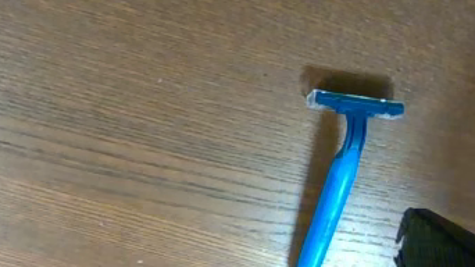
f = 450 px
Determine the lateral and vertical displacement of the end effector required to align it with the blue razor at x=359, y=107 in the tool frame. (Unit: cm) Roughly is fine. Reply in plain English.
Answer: Move the gripper 8cm right and 3cm down.
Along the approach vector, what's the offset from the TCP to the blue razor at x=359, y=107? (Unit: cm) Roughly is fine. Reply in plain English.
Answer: Approx. 11cm.
